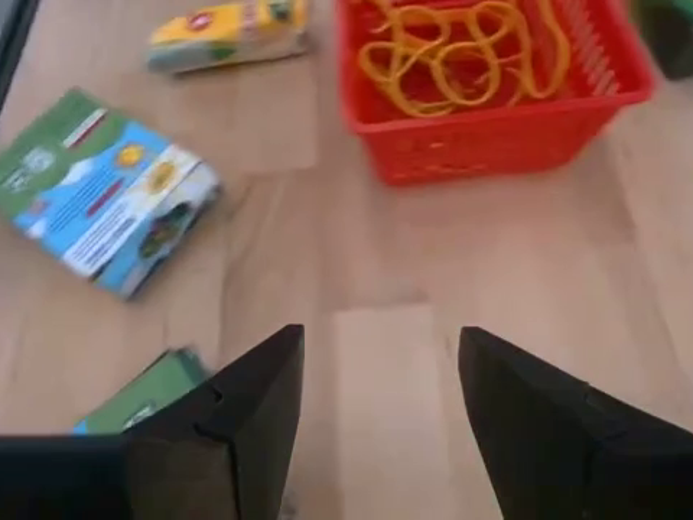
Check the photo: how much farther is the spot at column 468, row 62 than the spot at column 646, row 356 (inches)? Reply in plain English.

2.5 in farther.

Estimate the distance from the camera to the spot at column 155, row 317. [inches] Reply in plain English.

That's 8.4 in.

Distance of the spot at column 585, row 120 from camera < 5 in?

no

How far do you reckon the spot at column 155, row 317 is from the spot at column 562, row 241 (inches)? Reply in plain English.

My estimate is 7.3 in.

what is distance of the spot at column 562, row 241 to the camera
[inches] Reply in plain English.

The camera is 8.2 in from the spot at column 562, row 241.

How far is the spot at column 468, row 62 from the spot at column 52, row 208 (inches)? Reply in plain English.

Best guess: 8.5 in.

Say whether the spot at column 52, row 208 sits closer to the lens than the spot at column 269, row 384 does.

no

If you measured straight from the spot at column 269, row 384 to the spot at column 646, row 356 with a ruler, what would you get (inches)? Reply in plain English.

Around 6.7 in, point to point.

